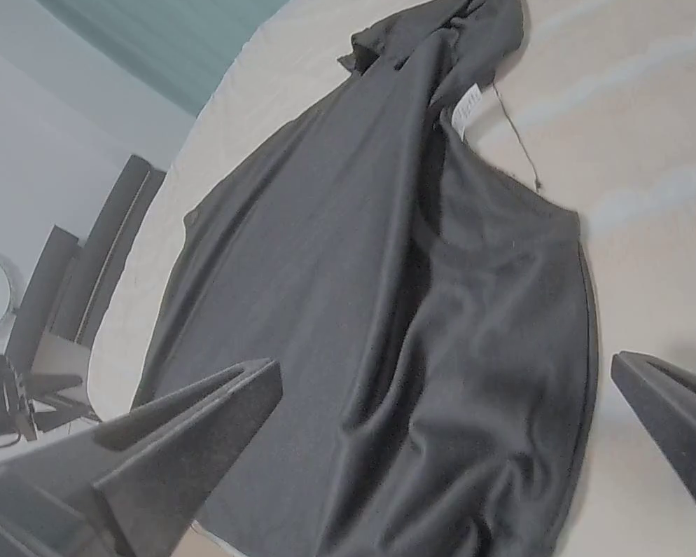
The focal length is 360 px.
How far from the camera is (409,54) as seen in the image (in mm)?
276

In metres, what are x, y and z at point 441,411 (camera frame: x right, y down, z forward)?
(0.039, 0.060, 0.159)

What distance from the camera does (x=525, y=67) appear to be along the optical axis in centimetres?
18.7

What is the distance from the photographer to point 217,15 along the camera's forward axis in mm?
1636

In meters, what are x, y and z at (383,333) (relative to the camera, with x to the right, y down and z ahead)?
(0.018, 0.029, 0.197)

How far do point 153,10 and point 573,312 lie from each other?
8.050 ft

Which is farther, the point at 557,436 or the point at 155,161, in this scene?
the point at 155,161

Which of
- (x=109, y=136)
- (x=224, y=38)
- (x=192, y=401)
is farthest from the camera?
(x=109, y=136)

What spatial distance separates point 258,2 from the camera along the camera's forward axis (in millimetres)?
1523

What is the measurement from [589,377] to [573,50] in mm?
187

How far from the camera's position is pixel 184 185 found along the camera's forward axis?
0.818 m

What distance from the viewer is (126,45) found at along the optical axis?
6.257ft

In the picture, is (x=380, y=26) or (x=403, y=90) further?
(x=380, y=26)

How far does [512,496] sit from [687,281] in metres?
0.102

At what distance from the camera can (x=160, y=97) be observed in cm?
227.7

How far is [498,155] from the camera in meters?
0.185

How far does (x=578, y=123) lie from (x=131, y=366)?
690 mm

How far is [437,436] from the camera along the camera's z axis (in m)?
0.155

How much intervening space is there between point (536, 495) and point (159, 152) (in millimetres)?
2735

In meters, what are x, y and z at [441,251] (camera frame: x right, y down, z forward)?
(0.049, -0.014, 0.190)

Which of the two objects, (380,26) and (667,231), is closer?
(667,231)

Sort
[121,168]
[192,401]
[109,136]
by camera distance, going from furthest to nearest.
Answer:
1. [121,168]
2. [109,136]
3. [192,401]

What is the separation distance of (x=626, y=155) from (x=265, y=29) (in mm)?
1422
